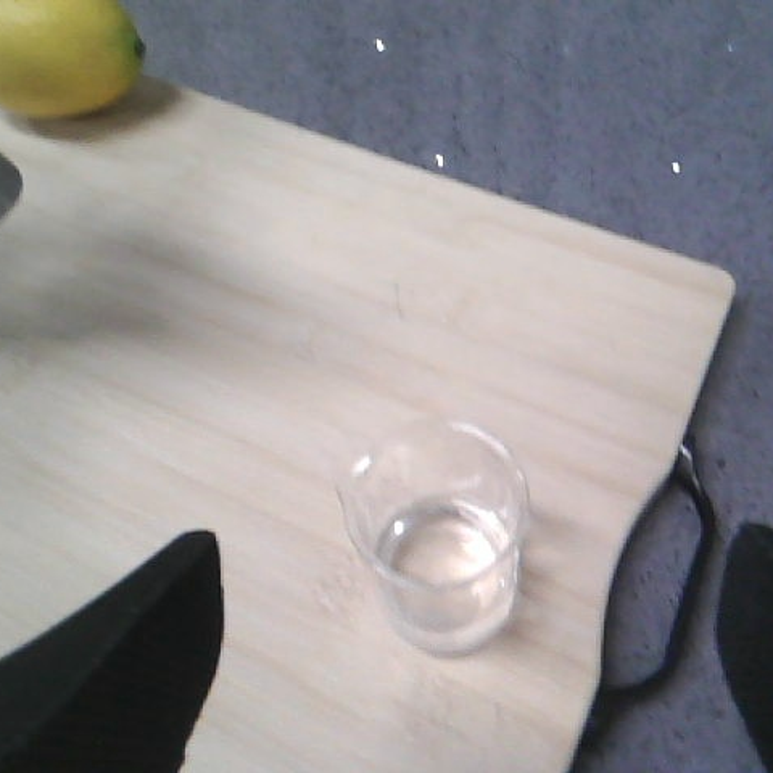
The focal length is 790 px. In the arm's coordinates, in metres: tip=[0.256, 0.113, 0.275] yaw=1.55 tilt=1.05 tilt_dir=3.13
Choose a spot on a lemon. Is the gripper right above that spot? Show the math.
Lemon: at (39, 57)
Spot straight below the gripper: below the image
Gap right in the image ≈ -0.188 m
Gap up in the image ≈ 0.280 m
Image right, in the arm's axes = (cos(yaw), sin(yaw)) = (cos(1.55), sin(1.55)) = (0.021, 1.000)
Image up, in the arm's axes = (-sin(yaw), cos(yaw)) = (-1.000, 0.021)
Move = gap right · image right + gap up · image up = -0.188 · (0.021, 1.000) + 0.280 · (-1.000, 0.021) = (-0.284, -0.182) m
New position = tip + move = (0.256, 0.113) + (-0.284, -0.182) = (-0.028, -0.069) m
Distance to move = √((-0.284)² + (-0.182)²) = 0.337 m
Lined up (within 0.02 m)? 0.337 ≥ 0.02, so no
